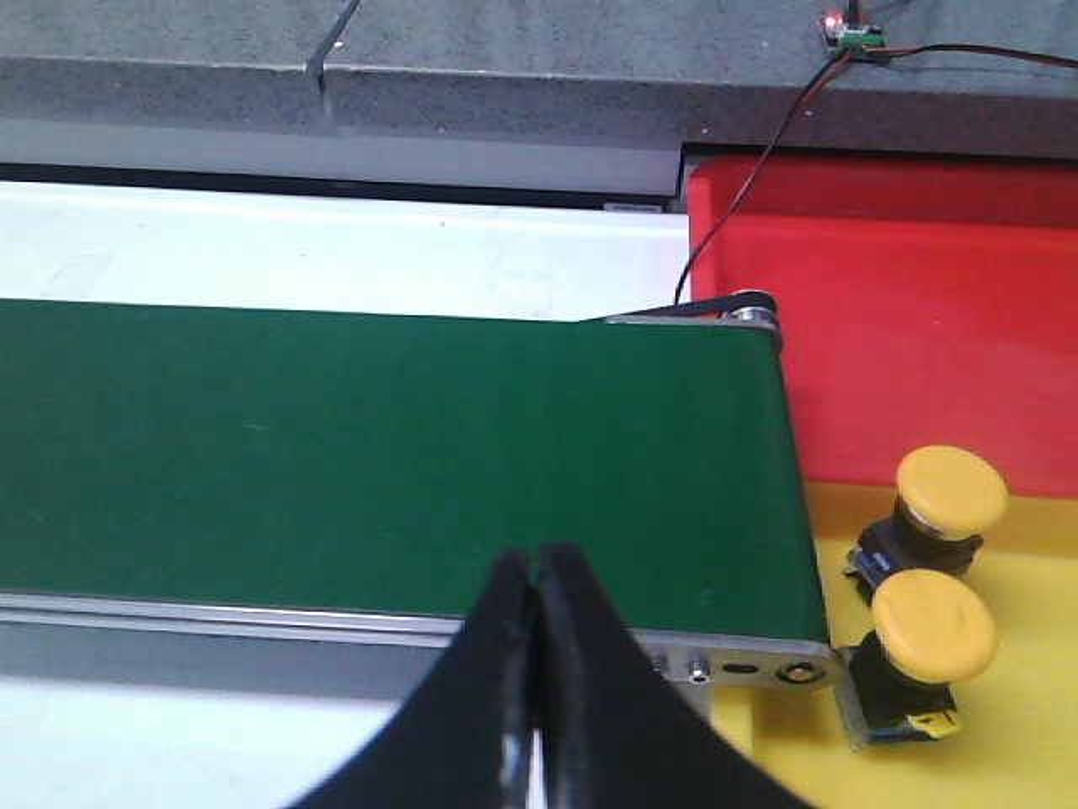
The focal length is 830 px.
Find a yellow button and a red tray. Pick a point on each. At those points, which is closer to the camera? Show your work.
Yellow button: pixel (933, 624), depth ≈ 26.5 cm
Red tray: pixel (922, 277), depth ≈ 49.5 cm
Compare the depths: 26.5 < 49.5
Closer to the camera: yellow button
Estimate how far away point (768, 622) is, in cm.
27.6
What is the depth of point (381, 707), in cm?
33.0
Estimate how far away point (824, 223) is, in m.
0.530
